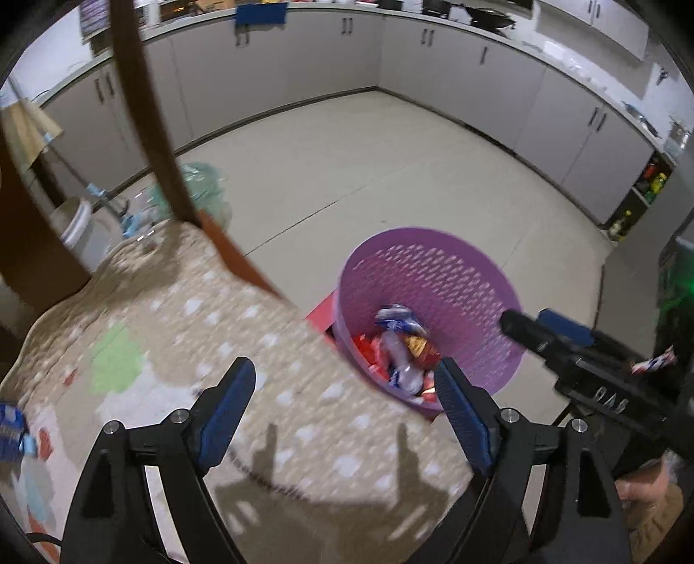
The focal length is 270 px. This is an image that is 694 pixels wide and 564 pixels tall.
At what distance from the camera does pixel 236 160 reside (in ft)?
3.591

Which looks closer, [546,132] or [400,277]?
[400,277]

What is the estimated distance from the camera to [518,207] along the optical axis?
3.448ft

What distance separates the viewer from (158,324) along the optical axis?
20.9 cm

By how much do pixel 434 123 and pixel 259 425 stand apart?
1.890 metres

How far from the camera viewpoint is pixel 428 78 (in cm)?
139.6

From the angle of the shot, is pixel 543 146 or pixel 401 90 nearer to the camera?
pixel 543 146

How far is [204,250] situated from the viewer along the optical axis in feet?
0.809

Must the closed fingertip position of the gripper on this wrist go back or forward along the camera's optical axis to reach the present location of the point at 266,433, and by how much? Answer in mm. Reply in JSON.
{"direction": "forward", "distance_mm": 39}

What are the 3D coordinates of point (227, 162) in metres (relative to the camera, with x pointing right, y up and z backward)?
(-0.562, 0.601, -1.086)

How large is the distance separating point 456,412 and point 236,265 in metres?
0.242

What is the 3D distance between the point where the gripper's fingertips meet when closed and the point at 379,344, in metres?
0.291

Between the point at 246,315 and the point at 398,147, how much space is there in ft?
4.266

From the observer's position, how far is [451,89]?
1.340 metres

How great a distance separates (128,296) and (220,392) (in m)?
0.245

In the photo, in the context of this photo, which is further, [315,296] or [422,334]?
[315,296]

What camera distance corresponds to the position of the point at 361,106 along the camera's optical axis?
152.1 cm

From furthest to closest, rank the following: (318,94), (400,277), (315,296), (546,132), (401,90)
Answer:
(401,90)
(318,94)
(546,132)
(315,296)
(400,277)

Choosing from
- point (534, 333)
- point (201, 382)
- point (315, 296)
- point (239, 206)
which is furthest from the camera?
point (239, 206)

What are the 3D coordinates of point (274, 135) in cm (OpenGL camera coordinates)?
(-38.0, 82.5, -123.3)

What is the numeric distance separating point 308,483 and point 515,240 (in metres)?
1.110

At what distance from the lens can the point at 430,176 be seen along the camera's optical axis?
3.586ft

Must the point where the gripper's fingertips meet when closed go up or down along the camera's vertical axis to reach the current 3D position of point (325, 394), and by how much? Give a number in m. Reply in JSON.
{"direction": "down", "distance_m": 0.043}

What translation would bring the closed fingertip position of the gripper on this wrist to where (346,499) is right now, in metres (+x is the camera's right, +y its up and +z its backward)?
(0.001, -0.111, -0.012)

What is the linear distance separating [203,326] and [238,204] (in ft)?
2.773

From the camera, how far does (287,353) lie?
19.9cm

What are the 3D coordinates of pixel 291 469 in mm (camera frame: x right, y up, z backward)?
(-38, -129, -156)
